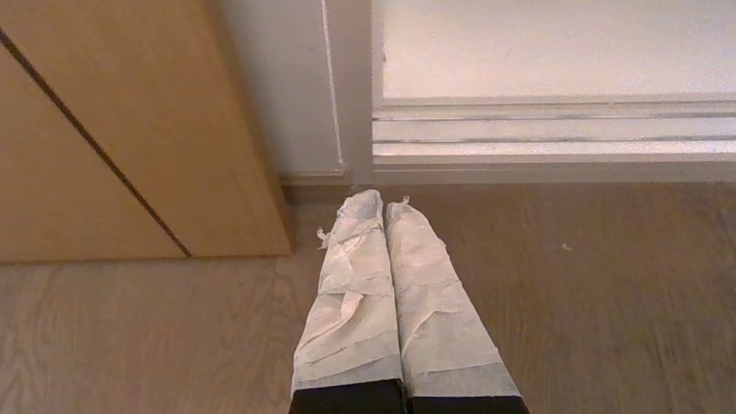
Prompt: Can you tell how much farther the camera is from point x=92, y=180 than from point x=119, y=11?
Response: Roughly 7.8 inches

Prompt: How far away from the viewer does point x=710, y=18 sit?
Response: Roughly 34.7 inches

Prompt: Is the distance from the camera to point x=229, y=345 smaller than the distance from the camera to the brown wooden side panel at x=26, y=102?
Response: No

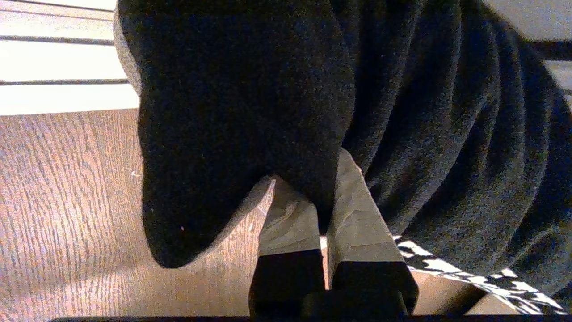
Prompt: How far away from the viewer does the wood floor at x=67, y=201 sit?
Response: Roughly 16.8 inches

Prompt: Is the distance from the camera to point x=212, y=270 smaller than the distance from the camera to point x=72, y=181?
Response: No

